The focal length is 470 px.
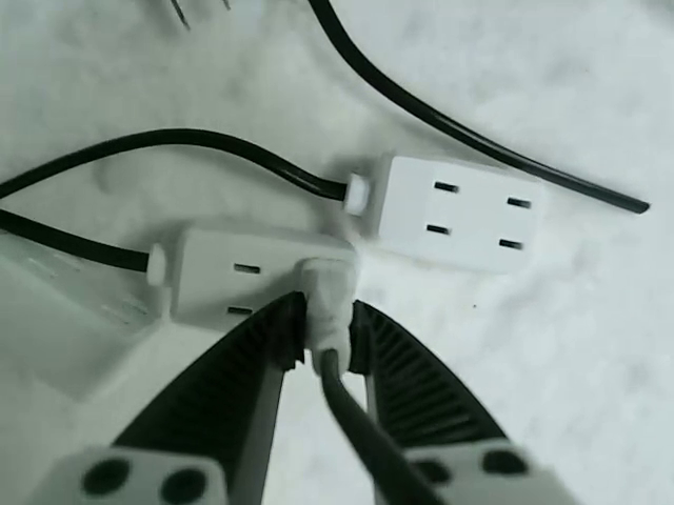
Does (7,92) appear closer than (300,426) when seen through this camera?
Yes

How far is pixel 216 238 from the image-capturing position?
12.8 cm

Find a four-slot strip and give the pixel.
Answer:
(463,215)

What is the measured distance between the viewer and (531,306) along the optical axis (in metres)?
0.14

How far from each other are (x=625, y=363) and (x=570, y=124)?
7.8 cm

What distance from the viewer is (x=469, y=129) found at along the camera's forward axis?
0.13 m

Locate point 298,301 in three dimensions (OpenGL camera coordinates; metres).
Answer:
(-0.014, -0.013, -0.131)

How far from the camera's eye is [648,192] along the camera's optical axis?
143 millimetres

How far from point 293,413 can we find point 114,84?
102 millimetres

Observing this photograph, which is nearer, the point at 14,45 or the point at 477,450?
the point at 477,450

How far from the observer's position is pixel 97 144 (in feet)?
0.39

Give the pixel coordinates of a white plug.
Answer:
(326, 289)

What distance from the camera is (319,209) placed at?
0.433 ft

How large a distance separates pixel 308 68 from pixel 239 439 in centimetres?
9.2

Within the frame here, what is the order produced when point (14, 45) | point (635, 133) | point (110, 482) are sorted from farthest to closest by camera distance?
point (635, 133)
point (14, 45)
point (110, 482)

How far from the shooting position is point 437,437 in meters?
0.09

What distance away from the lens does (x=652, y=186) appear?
14.3cm

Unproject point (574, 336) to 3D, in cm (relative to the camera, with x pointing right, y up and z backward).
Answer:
(7.0, -2.6, -14.9)

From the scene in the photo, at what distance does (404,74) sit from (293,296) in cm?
6.8
